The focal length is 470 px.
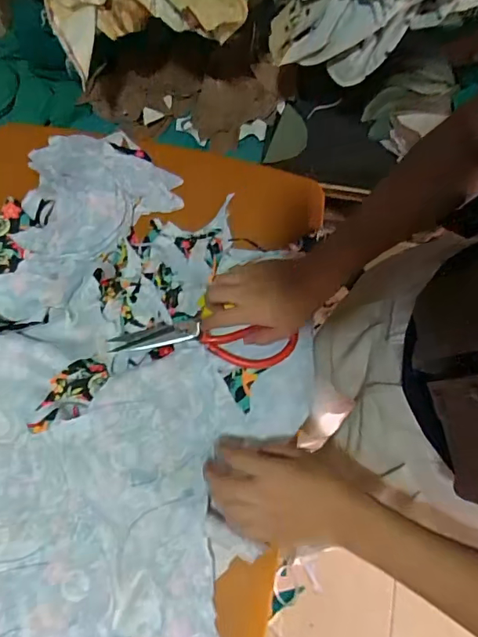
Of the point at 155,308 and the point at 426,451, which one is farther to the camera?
the point at 155,308

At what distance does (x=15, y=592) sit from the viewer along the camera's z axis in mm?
461

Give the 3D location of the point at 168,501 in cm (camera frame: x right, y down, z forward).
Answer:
(-7.0, 17.6, 46.6)

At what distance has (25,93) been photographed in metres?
0.744

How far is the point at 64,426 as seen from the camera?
1.597 ft

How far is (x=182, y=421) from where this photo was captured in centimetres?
51.2

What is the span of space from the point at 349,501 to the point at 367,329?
0.222 meters

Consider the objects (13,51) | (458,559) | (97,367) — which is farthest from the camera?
(13,51)

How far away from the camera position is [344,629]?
1.122 m

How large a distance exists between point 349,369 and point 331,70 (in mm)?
368

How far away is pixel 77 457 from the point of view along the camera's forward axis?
1.613ft

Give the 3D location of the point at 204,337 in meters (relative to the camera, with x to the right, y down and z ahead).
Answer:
(-0.040, 0.021, 0.542)

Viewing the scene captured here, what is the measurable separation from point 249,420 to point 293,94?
50.4 cm

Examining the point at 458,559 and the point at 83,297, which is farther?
the point at 83,297

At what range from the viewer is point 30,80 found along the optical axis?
0.743 metres

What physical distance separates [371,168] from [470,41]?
0.298m

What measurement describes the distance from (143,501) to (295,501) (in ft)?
0.505

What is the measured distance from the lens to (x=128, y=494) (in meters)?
0.472

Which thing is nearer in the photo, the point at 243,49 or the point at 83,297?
the point at 83,297

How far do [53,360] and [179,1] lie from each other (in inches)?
16.08

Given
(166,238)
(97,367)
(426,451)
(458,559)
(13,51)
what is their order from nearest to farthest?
(458,559), (426,451), (97,367), (166,238), (13,51)

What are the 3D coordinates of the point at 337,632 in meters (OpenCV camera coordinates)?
(0.211, 0.690, 1.118)

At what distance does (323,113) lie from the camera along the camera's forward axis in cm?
73.9
